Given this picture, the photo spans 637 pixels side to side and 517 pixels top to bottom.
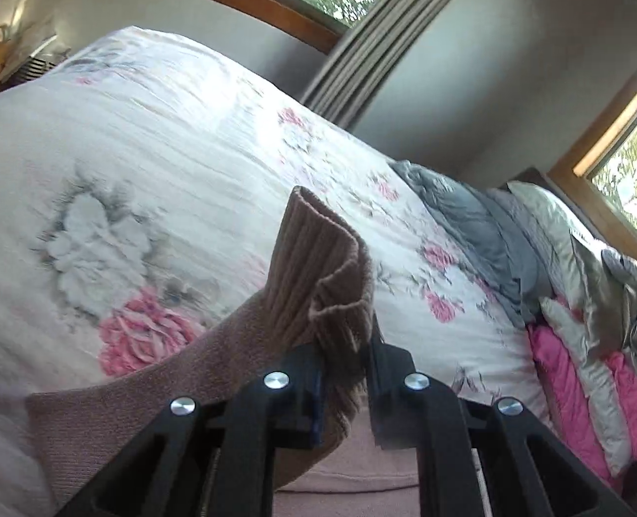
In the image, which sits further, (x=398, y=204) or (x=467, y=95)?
(x=467, y=95)

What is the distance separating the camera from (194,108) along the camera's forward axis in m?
0.583

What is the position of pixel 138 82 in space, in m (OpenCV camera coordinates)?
(-0.410, -0.381, 0.504)

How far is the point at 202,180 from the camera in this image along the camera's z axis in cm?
46.1

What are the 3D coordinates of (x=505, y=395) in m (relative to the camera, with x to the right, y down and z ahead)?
(0.426, 0.327, 0.558)

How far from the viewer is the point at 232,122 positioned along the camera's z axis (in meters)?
0.654

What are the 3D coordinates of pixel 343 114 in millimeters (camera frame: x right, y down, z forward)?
(130, -815, 1580)

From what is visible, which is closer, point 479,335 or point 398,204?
point 479,335

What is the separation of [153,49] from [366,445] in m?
1.067

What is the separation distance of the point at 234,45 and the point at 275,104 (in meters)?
0.879

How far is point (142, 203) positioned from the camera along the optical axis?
0.355 m

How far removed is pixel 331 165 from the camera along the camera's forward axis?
35.52 inches

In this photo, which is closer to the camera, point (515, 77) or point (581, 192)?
point (581, 192)

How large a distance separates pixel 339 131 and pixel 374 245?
2.125 feet

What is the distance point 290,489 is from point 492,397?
0.489 metres

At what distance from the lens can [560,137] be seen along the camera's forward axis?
4.353ft

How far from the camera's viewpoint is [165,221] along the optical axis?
0.366 m

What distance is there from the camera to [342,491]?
293mm

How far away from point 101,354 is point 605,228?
1817 mm

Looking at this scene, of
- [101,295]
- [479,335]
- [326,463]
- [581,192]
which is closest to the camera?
[101,295]

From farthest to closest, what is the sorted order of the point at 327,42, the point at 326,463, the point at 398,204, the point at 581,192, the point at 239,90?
the point at 327,42 > the point at 581,192 > the point at 398,204 > the point at 239,90 > the point at 326,463

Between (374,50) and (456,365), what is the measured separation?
60.47 inches

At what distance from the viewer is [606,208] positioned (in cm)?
101.0
